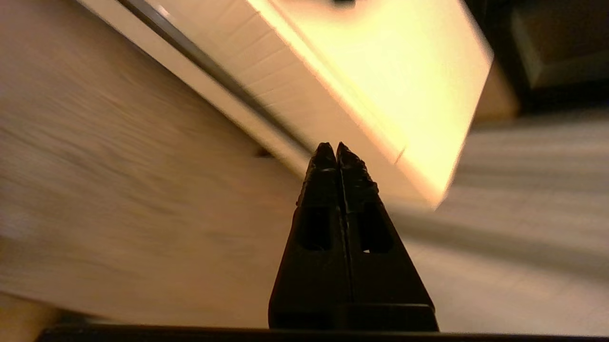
what's the gap in depth from point x=392, y=27 to point x=19, y=290
In centimetres, please. Answer in JSON. -> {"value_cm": 16.3}
Determine whether point x=444, y=118 is positioned farther from the camera than point x=4, y=123. Answer in JSON. -> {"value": false}
Depth of point x=216, y=138 from the viewer (centimetres)? Answer in JSON. -> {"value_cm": 71.5}
